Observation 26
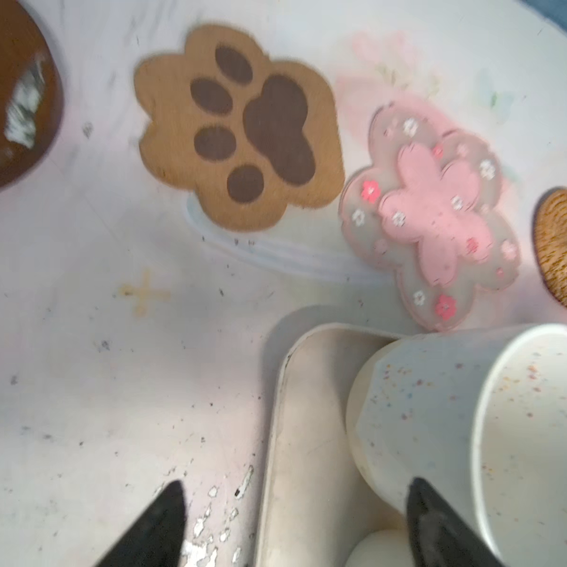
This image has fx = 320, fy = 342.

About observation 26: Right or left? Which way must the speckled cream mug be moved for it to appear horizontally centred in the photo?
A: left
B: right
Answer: A
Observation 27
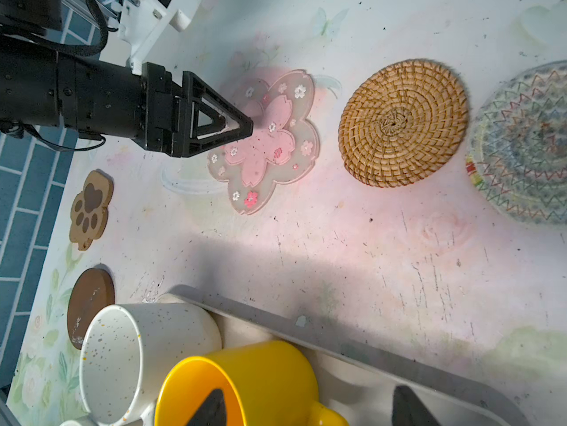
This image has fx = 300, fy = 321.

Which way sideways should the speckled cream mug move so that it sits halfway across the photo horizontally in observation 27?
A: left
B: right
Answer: B
